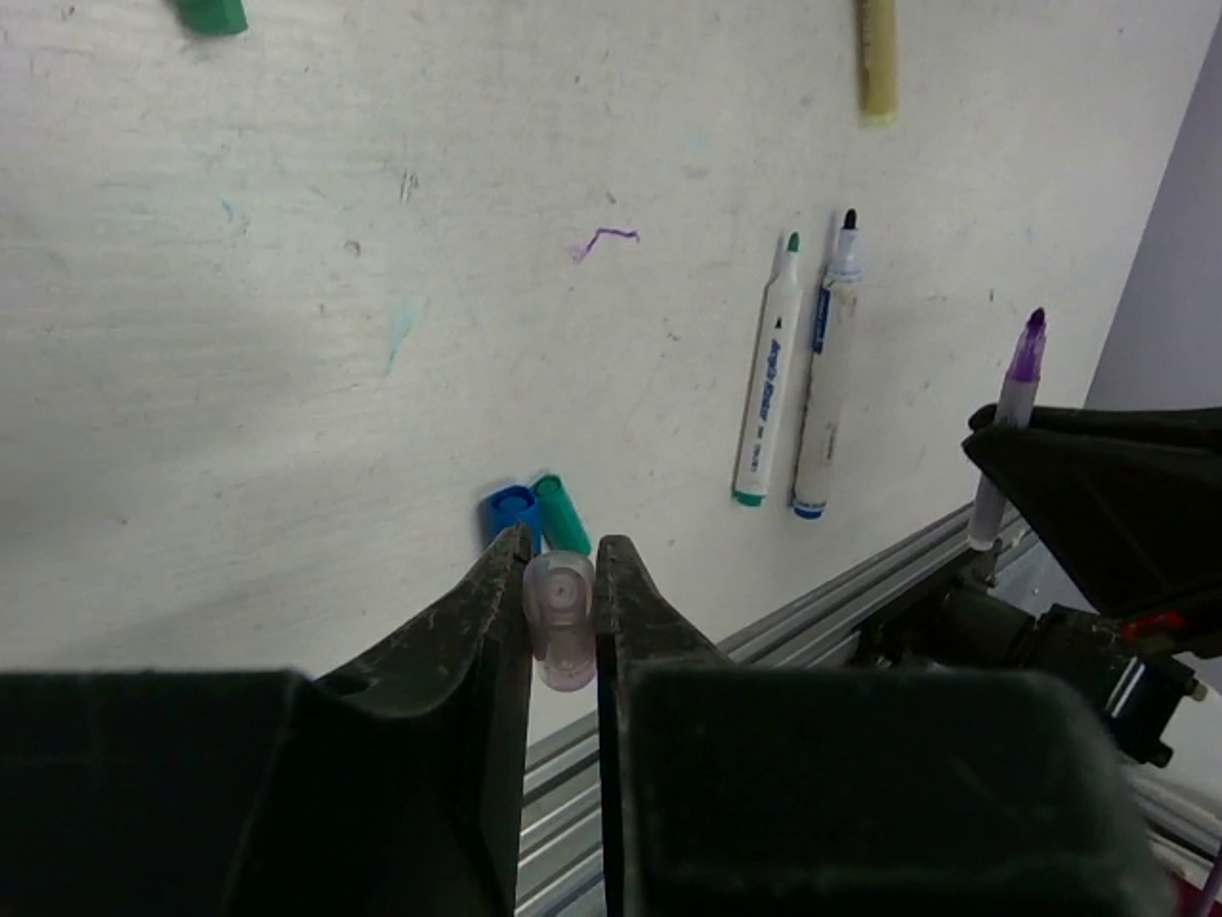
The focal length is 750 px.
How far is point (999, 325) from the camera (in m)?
0.46
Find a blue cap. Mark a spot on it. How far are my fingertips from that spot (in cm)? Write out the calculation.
Where the fingertips would meet: pixel (569, 550), depth ≈ 14.9 cm
Blue cap: pixel (510, 507), depth ≈ 22.7 cm
Ahead = object depth - fingertip depth = 22.7 - 14.9 = 7.8 cm
Right of the fingertips ≈ -2.1 cm
Down from the fingertips ≈ -0.4 cm
Distance = √(ahead² + right² + down²) = √(7.8² + (-2.1)² + (-0.4)²) = 8.1 cm
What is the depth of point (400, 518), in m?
0.21
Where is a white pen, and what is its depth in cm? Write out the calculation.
Location: (837, 295)
Edge pixels: (807, 519), (849, 208)
Size in pixels = √((849 - 807)² + (519 - 208)²) = 314 px
Actual size ≈ 13.8 cm
Depth = focal length · actual size / size in pixels = 750 · 13.8 / 314 = 33.0 cm
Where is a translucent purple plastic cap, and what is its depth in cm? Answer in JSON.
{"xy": [558, 581], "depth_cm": 12.2}
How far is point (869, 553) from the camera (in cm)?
44.5
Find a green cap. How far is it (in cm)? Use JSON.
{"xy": [562, 524], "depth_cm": 24.1}
